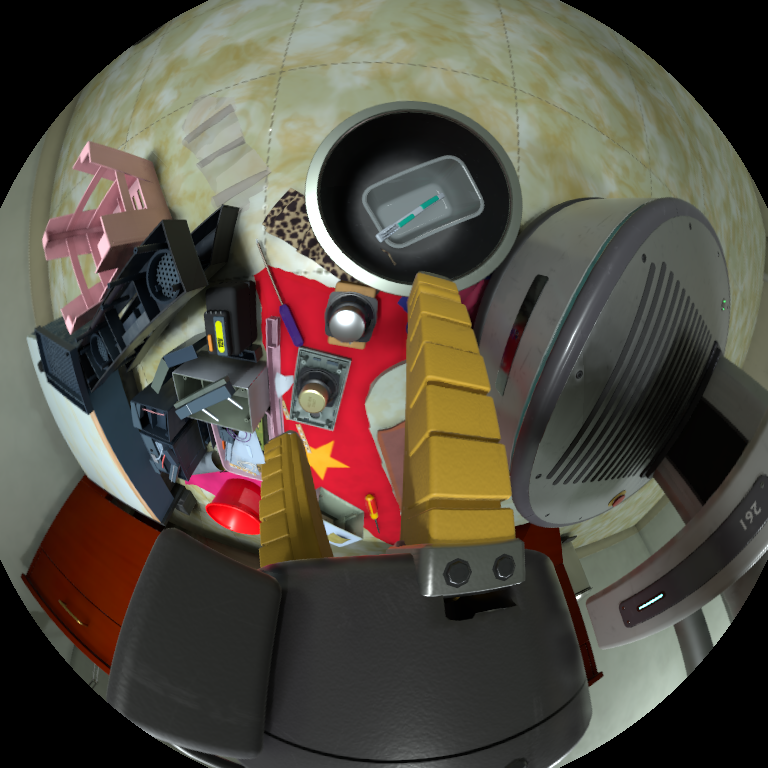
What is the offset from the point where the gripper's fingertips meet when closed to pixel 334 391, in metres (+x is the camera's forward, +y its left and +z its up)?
(0.302, 0.091, 0.003)

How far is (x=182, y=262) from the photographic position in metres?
0.199

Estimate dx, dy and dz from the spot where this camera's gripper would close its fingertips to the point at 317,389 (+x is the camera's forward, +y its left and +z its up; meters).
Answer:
(0.263, 0.112, 0.008)

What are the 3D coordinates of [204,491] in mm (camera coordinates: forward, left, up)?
(657, 607, -363)

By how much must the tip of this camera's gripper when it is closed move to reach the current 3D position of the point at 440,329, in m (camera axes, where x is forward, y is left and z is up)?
(-0.072, -0.012, 0.032)

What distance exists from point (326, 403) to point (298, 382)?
0.208ft

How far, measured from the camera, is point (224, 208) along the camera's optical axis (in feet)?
0.844

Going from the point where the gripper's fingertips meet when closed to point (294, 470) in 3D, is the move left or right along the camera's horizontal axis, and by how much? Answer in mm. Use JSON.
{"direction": "left", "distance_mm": 47}

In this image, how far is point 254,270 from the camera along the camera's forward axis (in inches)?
13.81

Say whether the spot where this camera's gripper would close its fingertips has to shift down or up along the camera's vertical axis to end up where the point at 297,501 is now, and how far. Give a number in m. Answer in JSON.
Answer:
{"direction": "down", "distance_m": 0.032}

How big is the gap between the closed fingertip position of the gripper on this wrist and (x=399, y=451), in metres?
0.391

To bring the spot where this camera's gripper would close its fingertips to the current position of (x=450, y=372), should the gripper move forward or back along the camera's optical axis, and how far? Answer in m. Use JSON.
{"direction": "back", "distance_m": 0.083}

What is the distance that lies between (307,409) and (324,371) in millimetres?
72

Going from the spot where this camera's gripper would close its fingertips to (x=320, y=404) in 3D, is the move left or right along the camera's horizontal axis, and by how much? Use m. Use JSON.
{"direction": "left", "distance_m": 0.109}

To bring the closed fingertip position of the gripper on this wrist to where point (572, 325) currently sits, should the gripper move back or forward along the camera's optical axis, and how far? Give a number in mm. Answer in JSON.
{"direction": "forward", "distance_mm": 19}

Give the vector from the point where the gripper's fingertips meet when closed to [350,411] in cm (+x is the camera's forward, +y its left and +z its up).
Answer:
(35.0, 6.9, -3.7)

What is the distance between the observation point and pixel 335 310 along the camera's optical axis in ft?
1.114

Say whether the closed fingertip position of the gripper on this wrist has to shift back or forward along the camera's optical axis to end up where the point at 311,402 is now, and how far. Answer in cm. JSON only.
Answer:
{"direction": "forward", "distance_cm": 26.7}

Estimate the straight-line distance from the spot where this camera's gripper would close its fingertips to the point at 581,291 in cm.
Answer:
17.9

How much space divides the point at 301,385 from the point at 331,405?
0.073 m
